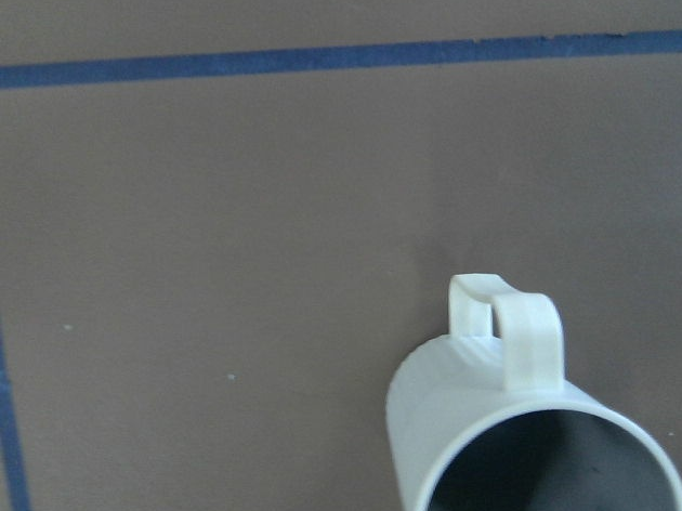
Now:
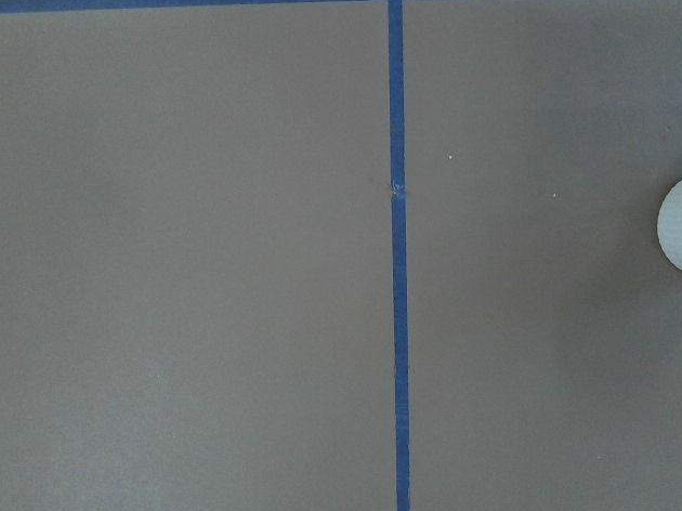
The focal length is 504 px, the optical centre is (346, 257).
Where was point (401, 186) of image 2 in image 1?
[2, 373]
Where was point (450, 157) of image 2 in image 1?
[70, 327]
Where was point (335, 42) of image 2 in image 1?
out of view
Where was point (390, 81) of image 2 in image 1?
out of view
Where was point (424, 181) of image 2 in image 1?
[35, 363]
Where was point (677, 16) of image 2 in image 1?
[394, 107]
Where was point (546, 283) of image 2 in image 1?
[230, 502]
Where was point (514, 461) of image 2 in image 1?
out of view
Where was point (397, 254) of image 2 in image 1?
[8, 469]
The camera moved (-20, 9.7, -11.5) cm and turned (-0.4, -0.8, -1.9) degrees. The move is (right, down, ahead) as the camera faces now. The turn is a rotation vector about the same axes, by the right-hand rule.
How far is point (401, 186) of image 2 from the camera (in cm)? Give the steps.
In image 1: (2, 373)
Lens distortion: small
Corrected for the turn = (2, 373) rotated by (0.4, 0.8, 1.9) degrees = (9, 357)
Shift in x = 9 - 401 = -392 px
Pixels from centre = 9 - 346 = -337 px
Depth = (focal length · move right - pixels from centre · move ahead) / shift = (504 · (-20) - (-337) · (-11.5)) / (-392) = (-10080 - 3875.5) / (-392) = -13955.5 / (-392) = 35.6 cm
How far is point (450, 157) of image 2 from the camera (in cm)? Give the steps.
In image 1: (70, 327)
Lens distortion: small
Corrected for the turn = (70, 327) rotated by (0.4, 0.8, 1.9) degrees = (77, 314)
Shift in x = 77 - 450 = -373 px
Pixels from centre = 77 - 346 = -269 px
Depth = (focal length · move right - pixels from centre · move ahead) / shift = (504 · (-20) - (-269) · (-11.5)) / (-373) = (-10080 - 3093.5) / (-373) = -13173.5 / (-373) = 35.3 cm
